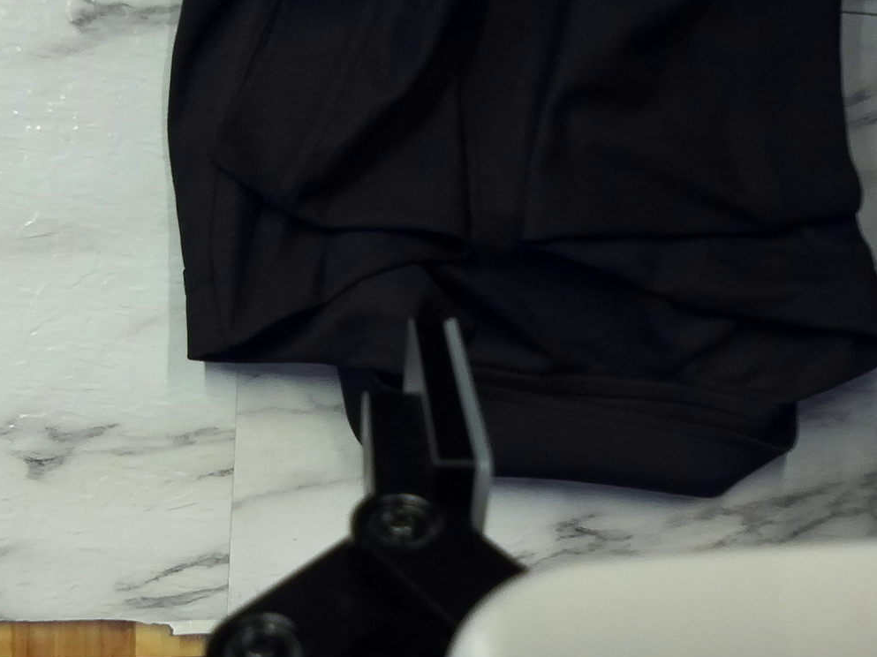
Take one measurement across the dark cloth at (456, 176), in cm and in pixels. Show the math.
Actual size ≈ 27.7 cm
Edges: (174, 176), (856, 176)
Size in pixels = 856 − 174 = 682 px
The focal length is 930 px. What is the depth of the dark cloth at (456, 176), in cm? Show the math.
Distance = focal length × actual size ÷ size in pixels = 930 × 27.7 ÷ 682 = 37.8 cm
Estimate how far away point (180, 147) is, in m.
0.36
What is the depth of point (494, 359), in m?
0.38
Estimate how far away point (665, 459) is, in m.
0.38
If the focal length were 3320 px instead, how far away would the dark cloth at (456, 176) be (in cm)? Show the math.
Distance = focal length × actual size ÷ size in pixels = 3320 × 27.7 ÷ 682 = 134.8 cm
